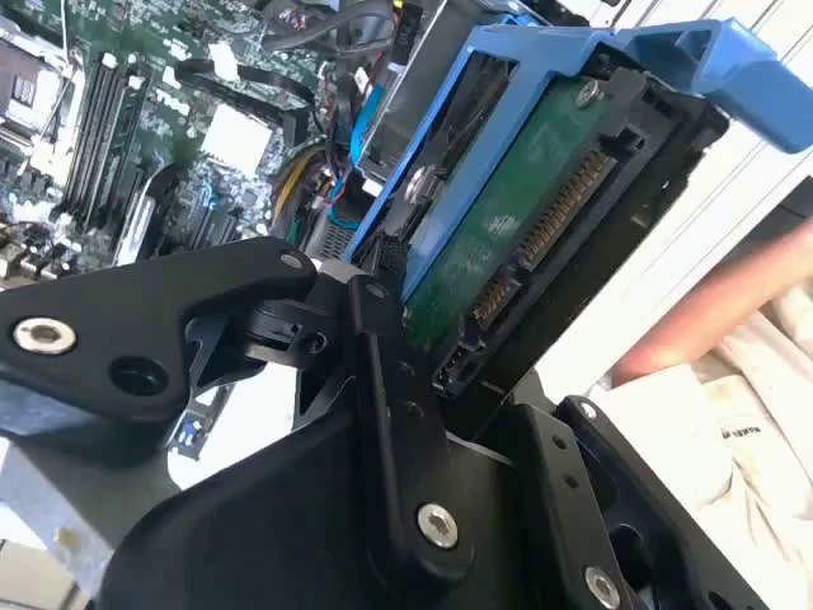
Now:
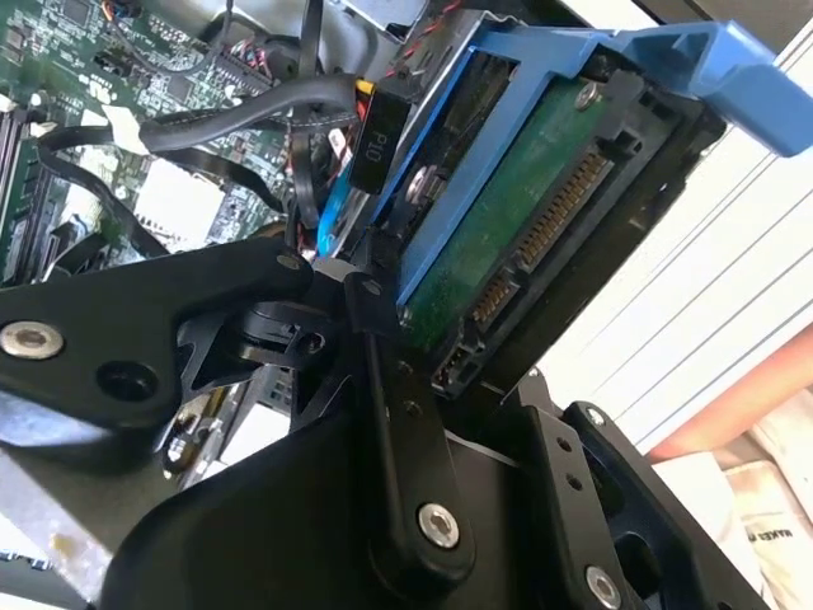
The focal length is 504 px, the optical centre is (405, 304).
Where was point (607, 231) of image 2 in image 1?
on the gripper
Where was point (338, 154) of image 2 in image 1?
[362, 89]
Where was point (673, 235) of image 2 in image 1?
hidden
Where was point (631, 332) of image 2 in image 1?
hidden
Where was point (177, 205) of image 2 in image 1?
[235, 140]
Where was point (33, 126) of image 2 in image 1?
[131, 78]
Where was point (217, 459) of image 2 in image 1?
hidden
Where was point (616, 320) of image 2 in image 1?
hidden
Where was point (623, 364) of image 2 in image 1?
hidden
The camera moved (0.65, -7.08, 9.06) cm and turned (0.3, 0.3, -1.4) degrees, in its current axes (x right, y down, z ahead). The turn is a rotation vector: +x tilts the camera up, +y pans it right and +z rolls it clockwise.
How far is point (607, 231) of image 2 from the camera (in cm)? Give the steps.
In image 1: it moves with the camera, so can't triangulate
Depth by eye ≈ 9.1 cm
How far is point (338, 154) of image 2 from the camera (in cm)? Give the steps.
In image 1: (362, 89)
Lens distortion: small
Without the rotation = (362, 89) rotated by (-0.3, -0.3, 1.4) degrees = (365, 91)
Parallax in y = 91 − 154 = -63 px
Pixels from centre = 91 − 304 = -213 px
Depth = (focal length × move down − pixels from centre × move ahead) / parallax = (504 × (-7.08) − (-213) × 9.06) / (-63) = (-3568.32 − (-1929.78)) / (-63) = -1638.54 / (-63) = 26.0 cm
